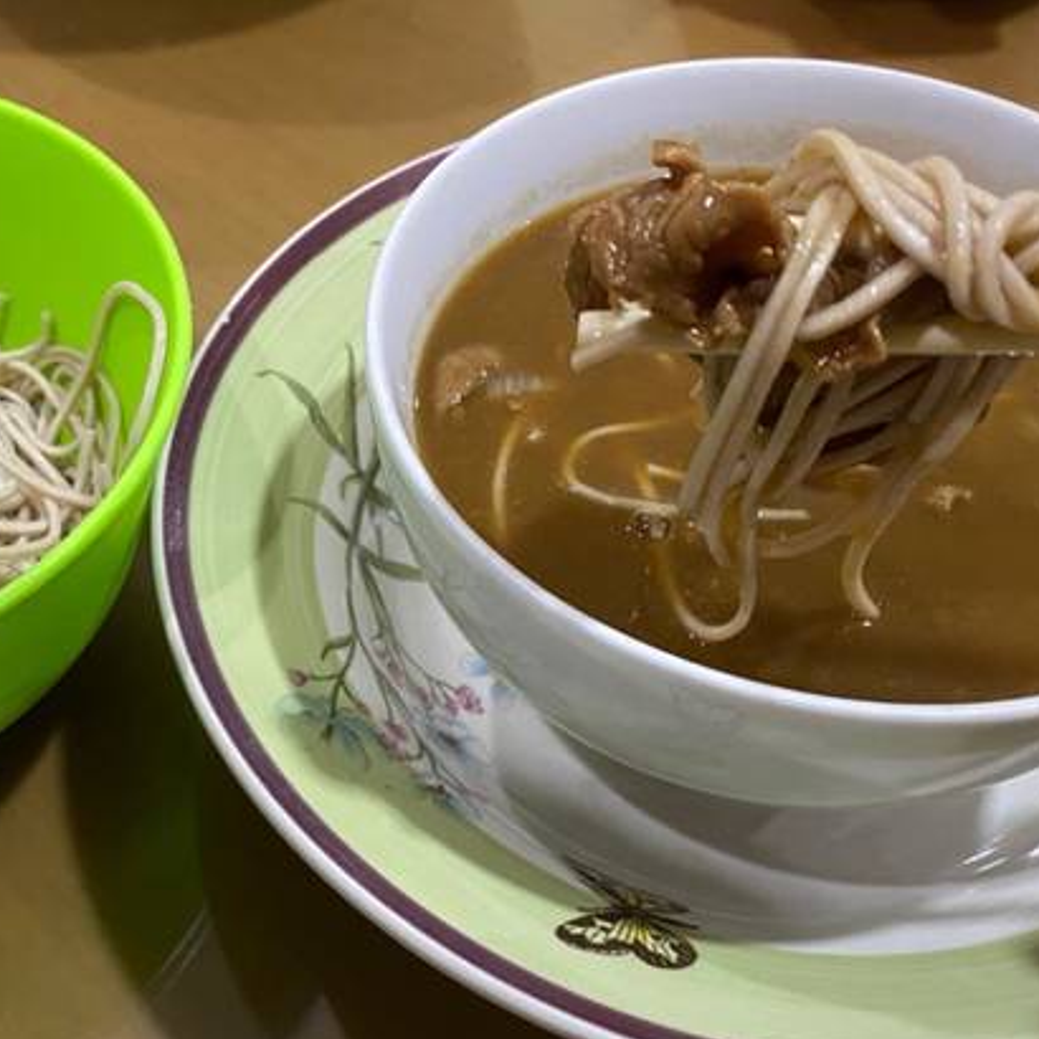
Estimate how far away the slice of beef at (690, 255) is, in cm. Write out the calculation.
Endpoints: (574, 216), (783, 263)
Actual size: about 3.4 cm
Size in pixels = sqrt((783 - 574)^2 + (263 - 216)^2) = 214 px
Focal length: about 1460 px
Depth = focal length * actual size / size in pixels = 1460 * 3.4 / 214 = 23.2 cm
